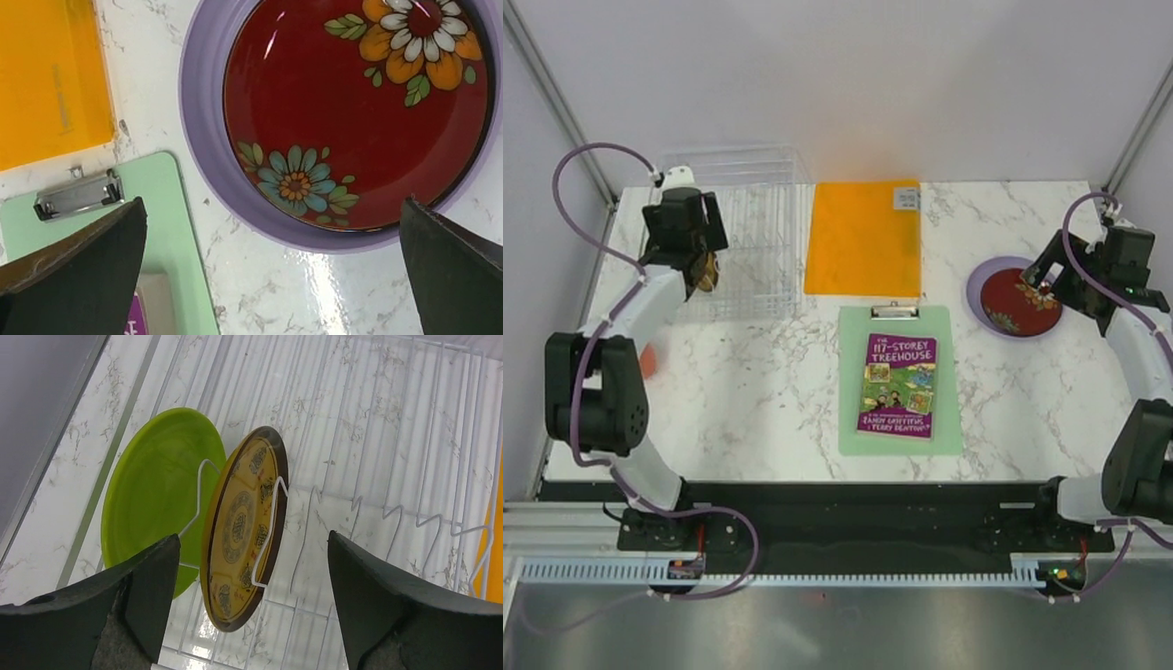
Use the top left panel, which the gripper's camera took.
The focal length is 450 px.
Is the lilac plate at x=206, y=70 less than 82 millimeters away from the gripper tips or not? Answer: Nope
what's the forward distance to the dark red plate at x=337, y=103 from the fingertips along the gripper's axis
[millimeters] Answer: Roughly 116 millimeters ahead of the tips.
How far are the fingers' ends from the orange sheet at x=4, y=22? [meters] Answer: roughly 0.379 meters
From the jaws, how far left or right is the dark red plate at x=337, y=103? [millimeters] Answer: Roughly 39 millimeters right.
